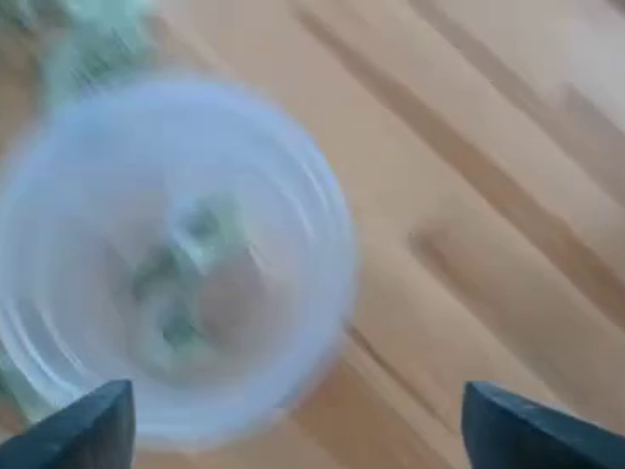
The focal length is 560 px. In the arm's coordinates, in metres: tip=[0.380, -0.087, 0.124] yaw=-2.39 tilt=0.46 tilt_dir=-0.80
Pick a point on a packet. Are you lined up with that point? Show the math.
Packet: pixel (185, 271)
Where the gripper would land: (292, 389)
Gap right in the image ≈ -0.042 m
Gap up in the image ≈ 0.047 m
Image right, in the arm's axes = (cos(yaw), sin(yaw)) = (cos(-2.39), sin(-2.39)) = (-0.731, -0.683)
Image up, in the arm's axes = (-sin(yaw), cos(yaw)) = (0.683, -0.731)
Move = gap right × image right + gap up × image up = -0.042 × (-0.731, -0.683) + 0.047 × (0.683, -0.731) = (0.063, -0.006) m
Target = tip + move = (0.380, -0.087) + (0.063, -0.006) = (0.443, -0.093) m
Length of the move = √(0.063² + (-0.006)²) = 0.063 m
Lined up (within 0.02 m)? 0.063 ≥ 0.02, so no
